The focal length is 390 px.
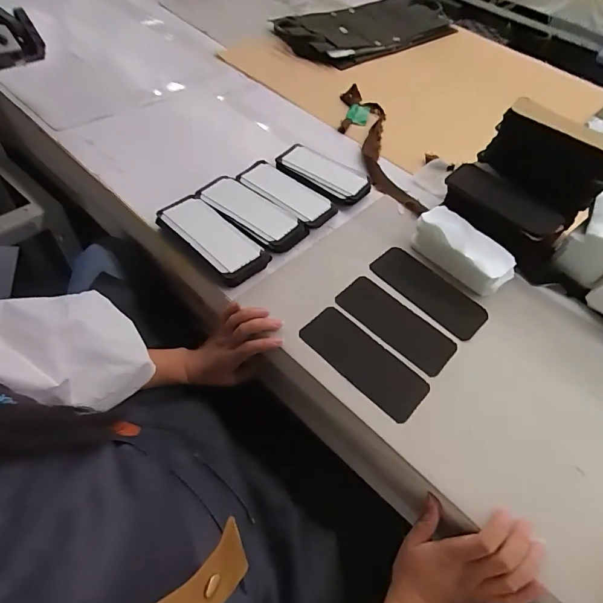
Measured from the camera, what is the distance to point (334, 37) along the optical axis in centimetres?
96.2

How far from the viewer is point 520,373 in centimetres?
52.4

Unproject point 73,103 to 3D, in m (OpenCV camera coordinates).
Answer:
(-0.394, -0.342, 0.668)

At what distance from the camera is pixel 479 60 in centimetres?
106.6

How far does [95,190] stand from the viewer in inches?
24.38

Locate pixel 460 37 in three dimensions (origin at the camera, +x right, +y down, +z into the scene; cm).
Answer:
(42.8, -71.2, 104.4)

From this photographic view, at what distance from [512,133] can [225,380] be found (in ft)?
1.853

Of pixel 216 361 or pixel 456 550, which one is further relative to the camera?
pixel 216 361

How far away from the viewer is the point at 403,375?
1.546 ft

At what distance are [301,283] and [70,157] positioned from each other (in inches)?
17.00

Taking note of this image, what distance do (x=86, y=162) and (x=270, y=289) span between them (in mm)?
383

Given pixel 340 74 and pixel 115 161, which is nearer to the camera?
pixel 115 161

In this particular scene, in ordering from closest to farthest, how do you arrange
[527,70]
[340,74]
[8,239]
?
[8,239], [340,74], [527,70]

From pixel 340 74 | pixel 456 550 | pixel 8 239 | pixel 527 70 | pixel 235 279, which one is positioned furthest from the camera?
pixel 527 70

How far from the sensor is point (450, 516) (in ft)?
1.320

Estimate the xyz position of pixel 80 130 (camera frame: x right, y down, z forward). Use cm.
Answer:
(-36.8, -28.5, 64.2)

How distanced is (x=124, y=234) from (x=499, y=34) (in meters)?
1.914

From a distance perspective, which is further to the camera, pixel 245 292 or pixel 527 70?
pixel 527 70

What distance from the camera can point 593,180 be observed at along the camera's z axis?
1.778 ft

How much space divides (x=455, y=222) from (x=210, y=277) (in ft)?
1.215

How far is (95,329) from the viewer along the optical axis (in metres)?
0.445

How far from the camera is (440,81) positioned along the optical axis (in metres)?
1.106

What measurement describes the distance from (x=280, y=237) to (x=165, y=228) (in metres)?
0.160
